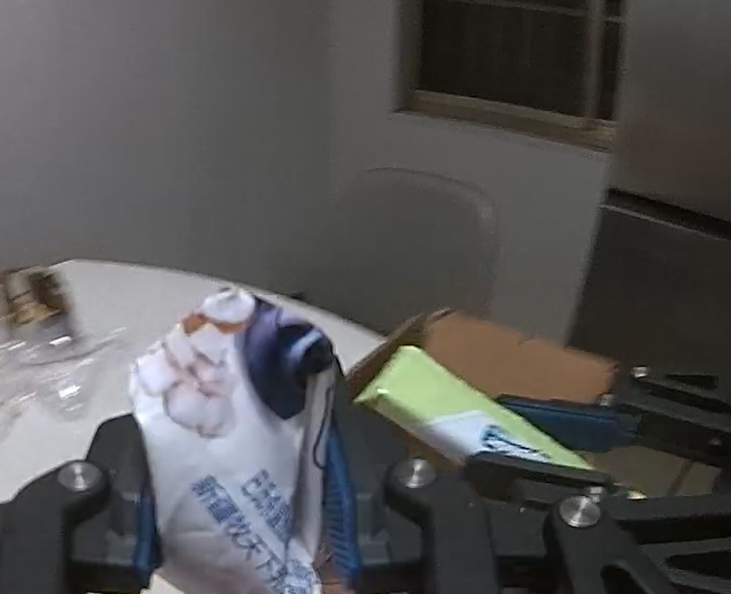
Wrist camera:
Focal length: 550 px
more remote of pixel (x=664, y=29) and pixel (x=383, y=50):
Pixel (x=383, y=50).
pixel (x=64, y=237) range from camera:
1.22 metres.
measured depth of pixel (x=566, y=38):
1.72 metres.
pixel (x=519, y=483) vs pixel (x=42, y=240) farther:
Pixel (x=42, y=240).
